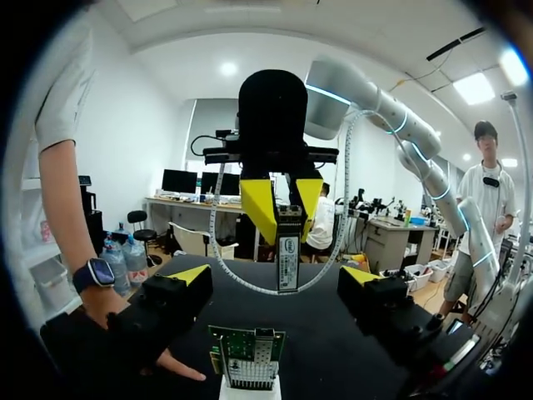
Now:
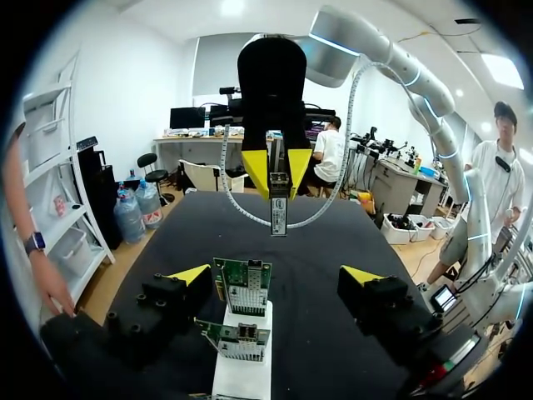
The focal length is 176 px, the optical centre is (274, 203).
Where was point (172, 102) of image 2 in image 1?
[166, 162]
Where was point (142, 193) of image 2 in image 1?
[129, 249]
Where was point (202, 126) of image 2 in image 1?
[193, 192]
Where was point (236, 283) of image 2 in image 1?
[237, 356]
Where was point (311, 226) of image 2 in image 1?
[312, 291]
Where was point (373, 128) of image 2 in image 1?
[360, 190]
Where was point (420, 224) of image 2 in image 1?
[417, 273]
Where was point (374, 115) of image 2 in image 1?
[360, 177]
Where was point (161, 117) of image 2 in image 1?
[153, 177]
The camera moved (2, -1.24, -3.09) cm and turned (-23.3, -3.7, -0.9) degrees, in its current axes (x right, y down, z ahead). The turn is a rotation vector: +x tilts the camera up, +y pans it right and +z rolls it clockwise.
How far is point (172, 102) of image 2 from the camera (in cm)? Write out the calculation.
Same point in image 1: (166, 162)
Lens distortion: too large to triangulate
Estimated depth ≈ 230.0 cm
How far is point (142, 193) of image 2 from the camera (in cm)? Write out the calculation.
Same point in image 1: (129, 249)
Lens distortion: too large to triangulate
Estimated depth ≈ 131.2 cm
